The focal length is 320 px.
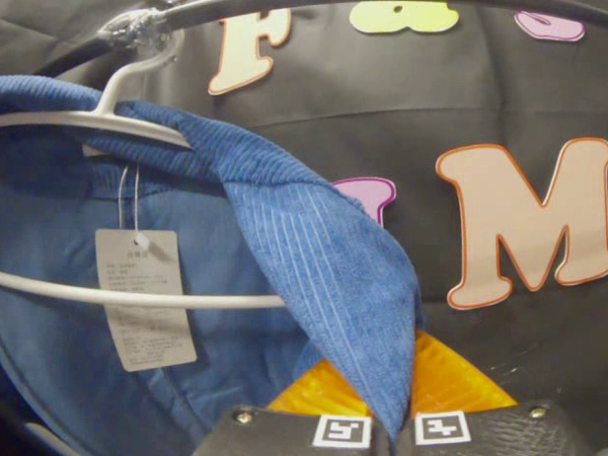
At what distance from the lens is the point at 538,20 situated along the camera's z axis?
1.433ft

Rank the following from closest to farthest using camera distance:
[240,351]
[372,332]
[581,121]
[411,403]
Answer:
[411,403]
[372,332]
[240,351]
[581,121]

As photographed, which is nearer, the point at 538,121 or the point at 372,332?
the point at 372,332

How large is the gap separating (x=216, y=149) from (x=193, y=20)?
99mm

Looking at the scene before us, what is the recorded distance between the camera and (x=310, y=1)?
139mm

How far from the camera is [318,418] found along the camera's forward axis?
0.240 ft

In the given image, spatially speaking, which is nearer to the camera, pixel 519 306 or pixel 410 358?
pixel 410 358

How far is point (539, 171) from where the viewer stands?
0.424 meters

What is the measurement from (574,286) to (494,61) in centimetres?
53.6

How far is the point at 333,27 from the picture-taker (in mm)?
584

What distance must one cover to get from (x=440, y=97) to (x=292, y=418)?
1.924 ft

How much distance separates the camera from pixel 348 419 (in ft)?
0.235

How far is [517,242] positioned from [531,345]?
23.3cm

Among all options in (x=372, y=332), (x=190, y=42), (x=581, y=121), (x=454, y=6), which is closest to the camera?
(x=372, y=332)

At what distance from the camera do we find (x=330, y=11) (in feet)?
1.936

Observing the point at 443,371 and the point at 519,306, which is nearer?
the point at 443,371

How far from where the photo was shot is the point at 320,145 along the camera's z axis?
0.567 meters

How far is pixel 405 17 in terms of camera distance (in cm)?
53.1

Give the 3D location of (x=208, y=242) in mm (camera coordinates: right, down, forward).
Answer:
(-60, 11, 191)

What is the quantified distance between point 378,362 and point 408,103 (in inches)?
21.18

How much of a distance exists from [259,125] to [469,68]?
0.447 meters

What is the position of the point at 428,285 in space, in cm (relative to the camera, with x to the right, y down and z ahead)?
(20.5, 11.5, 49.6)

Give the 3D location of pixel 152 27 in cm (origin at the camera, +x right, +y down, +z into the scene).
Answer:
(-10.9, -13.4, 14.5)
